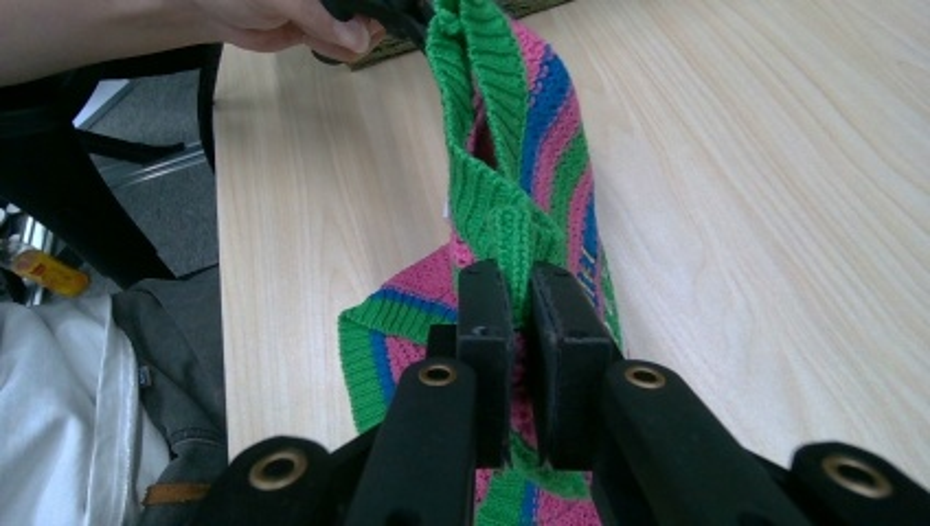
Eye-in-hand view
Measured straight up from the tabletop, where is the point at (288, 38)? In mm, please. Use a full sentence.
Measured up from the tabletop, the point at (288, 38) is at 72 millimeters.
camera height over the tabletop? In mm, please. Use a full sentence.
The camera is 224 millimeters above the tabletop.
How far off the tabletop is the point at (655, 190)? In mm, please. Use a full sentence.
Relative to the tabletop, the height of the point at (655, 190) is 0 millimeters.
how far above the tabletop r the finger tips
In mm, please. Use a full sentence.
To bring its tips level with the tabletop, the hand must descend 122 millimeters.
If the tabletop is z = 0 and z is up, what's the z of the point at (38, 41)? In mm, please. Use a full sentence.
The point at (38, 41) is 86 millimeters above the tabletop.
